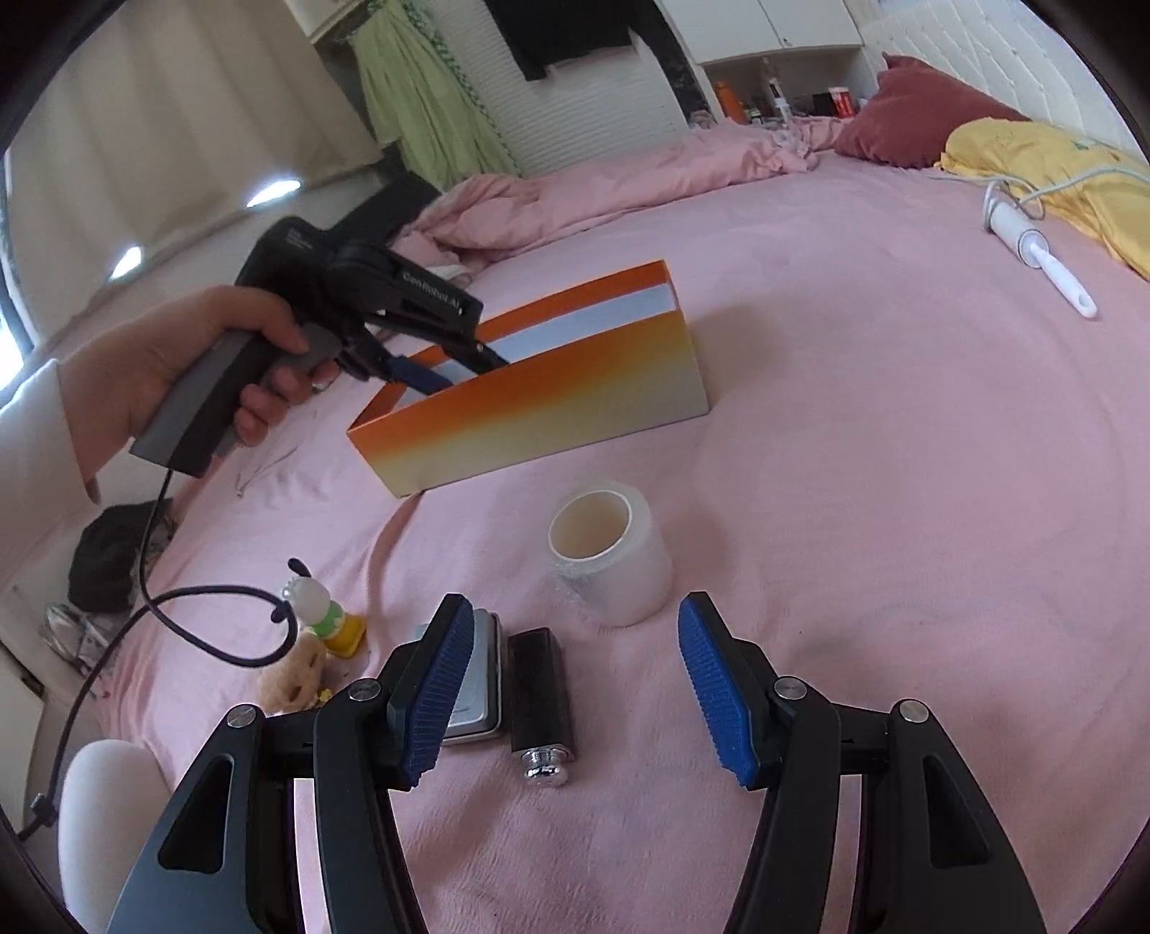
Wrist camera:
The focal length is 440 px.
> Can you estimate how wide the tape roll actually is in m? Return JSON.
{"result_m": 0.039}
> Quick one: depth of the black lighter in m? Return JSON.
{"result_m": 0.143}
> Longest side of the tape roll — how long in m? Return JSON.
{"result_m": 0.056}
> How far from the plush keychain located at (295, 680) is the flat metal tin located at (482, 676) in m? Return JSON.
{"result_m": 0.119}
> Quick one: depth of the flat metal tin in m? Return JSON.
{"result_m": 0.149}
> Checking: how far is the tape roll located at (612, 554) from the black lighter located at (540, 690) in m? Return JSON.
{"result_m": 0.055}
